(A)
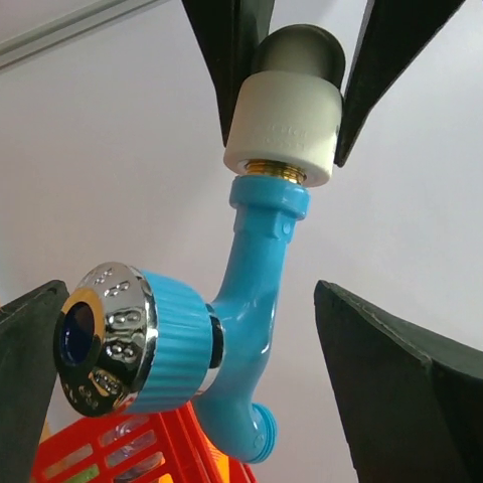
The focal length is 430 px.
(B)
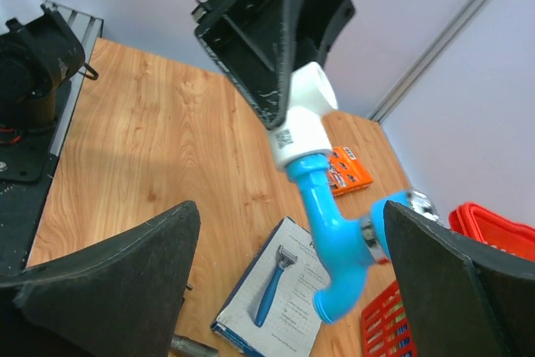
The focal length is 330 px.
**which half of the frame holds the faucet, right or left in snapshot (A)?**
left

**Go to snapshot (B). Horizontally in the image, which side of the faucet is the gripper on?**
left

